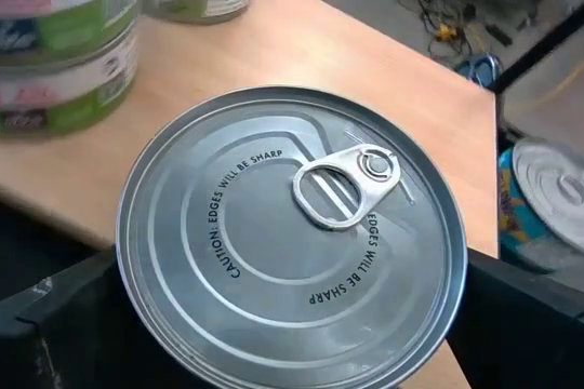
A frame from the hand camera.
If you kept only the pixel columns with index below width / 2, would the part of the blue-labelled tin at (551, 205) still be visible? no
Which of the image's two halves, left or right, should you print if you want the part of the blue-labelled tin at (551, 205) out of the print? left
